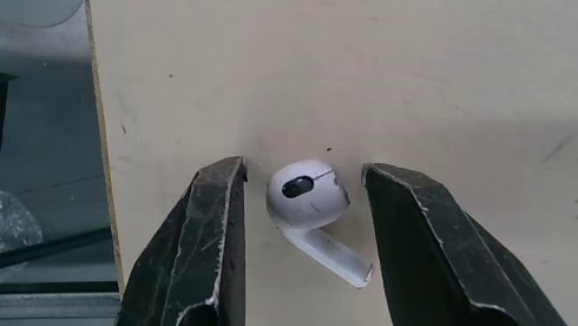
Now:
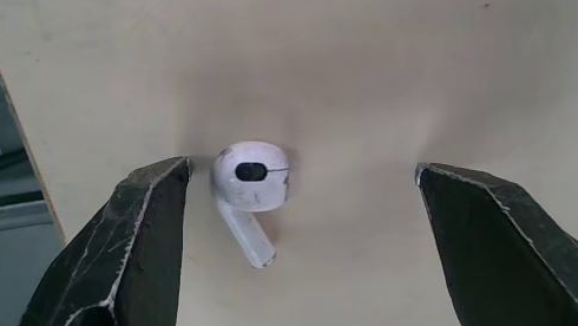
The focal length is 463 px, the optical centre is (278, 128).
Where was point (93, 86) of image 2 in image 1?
hidden
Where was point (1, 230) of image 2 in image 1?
[23, 319]
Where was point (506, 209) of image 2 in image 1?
on the gripper
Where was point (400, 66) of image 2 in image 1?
hidden
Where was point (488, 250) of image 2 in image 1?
on the gripper
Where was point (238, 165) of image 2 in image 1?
moved
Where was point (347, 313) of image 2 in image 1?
out of view
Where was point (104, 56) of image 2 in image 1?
hidden
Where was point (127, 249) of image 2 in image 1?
on the gripper
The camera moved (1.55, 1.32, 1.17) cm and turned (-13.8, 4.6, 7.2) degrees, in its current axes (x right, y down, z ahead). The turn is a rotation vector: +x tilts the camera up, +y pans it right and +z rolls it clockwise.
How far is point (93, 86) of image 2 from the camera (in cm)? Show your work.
Match in image 1: hidden, so can't triangulate
Depth ≈ 10.2 cm
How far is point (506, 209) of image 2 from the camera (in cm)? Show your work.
Match in image 1: it moves with the camera, so can't triangulate
Depth ≈ 7.2 cm
